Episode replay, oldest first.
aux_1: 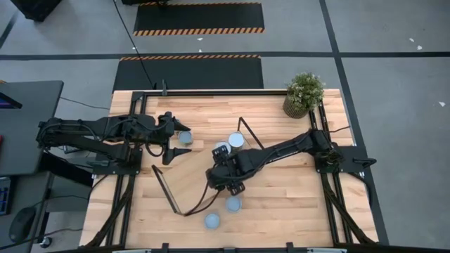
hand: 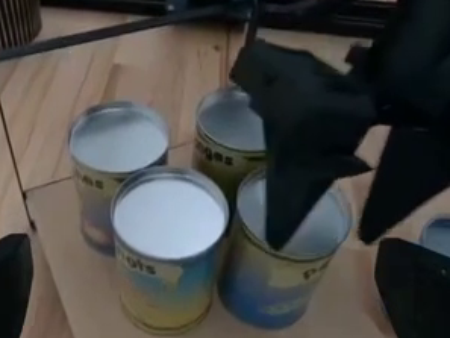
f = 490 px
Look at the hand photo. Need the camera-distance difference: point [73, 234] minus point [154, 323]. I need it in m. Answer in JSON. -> {"result_m": 0.057}
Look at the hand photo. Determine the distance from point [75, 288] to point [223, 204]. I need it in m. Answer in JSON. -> {"result_m": 0.134}
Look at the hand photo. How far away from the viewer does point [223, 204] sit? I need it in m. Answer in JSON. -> {"result_m": 0.285}
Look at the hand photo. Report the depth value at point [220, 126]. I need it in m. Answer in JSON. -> {"result_m": 0.331}
